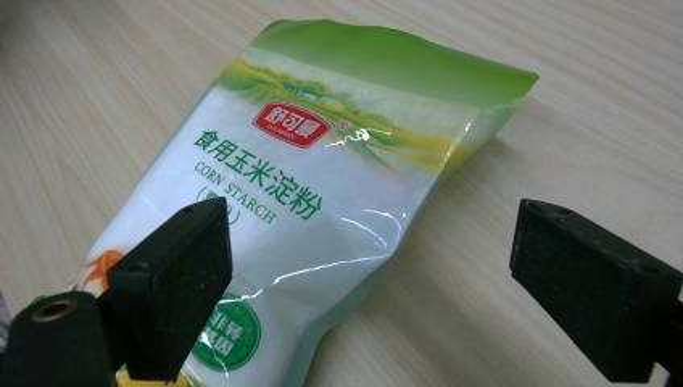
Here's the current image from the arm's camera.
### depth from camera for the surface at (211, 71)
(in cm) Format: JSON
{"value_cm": 21.5}

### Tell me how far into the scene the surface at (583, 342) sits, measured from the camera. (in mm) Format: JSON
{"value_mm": 74}

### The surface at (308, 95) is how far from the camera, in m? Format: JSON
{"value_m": 0.162}

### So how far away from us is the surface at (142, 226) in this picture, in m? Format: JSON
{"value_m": 0.147}

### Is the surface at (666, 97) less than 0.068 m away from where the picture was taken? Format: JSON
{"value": false}

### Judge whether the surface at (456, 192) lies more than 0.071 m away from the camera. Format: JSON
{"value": true}

